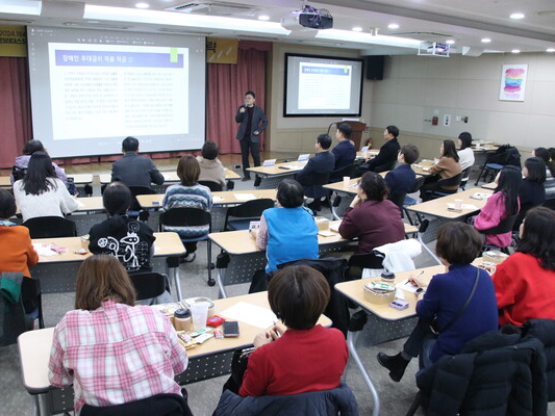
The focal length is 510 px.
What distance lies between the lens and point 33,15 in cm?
676

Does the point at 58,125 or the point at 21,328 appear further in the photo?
the point at 58,125

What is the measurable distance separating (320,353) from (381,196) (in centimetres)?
218

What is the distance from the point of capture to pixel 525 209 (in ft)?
16.9

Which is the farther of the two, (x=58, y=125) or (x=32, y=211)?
(x=58, y=125)

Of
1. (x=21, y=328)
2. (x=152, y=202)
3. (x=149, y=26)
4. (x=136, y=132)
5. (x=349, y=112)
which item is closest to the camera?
(x=21, y=328)

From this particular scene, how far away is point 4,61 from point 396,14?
6.26m

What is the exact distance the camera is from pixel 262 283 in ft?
11.1

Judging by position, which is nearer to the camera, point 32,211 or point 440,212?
point 32,211

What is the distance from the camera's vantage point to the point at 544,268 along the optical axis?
2648 mm

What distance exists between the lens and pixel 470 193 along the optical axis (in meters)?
6.03

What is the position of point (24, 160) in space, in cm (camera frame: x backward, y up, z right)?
(-519, 48, -258)

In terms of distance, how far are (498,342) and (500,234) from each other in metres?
2.82

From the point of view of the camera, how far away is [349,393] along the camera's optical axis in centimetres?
177

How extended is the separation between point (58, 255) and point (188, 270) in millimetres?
1710

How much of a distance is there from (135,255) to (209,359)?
92cm

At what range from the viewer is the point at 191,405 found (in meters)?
2.97

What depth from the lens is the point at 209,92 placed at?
10.7 m

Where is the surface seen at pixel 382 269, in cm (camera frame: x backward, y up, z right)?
(-355, -43, 72)

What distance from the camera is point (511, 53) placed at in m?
10.5

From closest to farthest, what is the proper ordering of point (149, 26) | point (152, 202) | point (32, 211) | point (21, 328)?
point (21, 328), point (32, 211), point (152, 202), point (149, 26)

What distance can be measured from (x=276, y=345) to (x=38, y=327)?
2.68 metres

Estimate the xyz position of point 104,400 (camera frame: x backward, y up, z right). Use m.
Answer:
(-1.74, -0.66, -0.59)
